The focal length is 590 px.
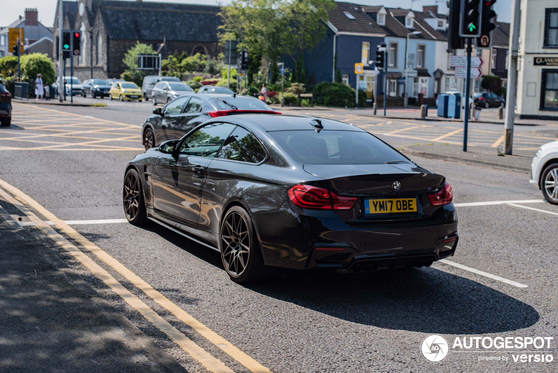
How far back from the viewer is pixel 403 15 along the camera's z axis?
59.4 meters

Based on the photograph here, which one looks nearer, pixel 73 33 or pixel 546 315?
pixel 546 315

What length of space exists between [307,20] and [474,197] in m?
44.5

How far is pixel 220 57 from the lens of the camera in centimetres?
7044

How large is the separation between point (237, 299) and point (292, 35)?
5012 centimetres

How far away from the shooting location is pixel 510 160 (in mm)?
14961

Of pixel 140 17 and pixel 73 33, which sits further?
pixel 140 17

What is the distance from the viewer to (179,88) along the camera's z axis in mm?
35500

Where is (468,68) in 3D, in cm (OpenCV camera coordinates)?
(508, -318, 1590)

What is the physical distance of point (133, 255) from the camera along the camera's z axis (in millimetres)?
5996

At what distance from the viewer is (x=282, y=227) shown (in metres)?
4.72

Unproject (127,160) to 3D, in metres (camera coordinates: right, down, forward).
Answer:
(-3.33, -0.58, 13.03)

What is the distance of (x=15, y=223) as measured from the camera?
6965mm

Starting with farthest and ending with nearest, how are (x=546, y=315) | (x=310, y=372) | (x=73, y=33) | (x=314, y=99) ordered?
(x=314, y=99) > (x=73, y=33) > (x=546, y=315) > (x=310, y=372)

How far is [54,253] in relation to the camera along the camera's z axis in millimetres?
5797

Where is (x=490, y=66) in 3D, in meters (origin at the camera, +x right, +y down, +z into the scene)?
(23.55, -13.35, 65.88)

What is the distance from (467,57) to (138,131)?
10.6 m

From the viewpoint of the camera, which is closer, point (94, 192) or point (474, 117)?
point (94, 192)

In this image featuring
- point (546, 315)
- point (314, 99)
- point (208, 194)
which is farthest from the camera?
point (314, 99)

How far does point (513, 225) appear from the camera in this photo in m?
7.95

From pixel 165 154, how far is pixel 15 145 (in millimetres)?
10037

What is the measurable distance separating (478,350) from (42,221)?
5.42 metres

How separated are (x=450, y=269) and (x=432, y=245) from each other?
1.13m
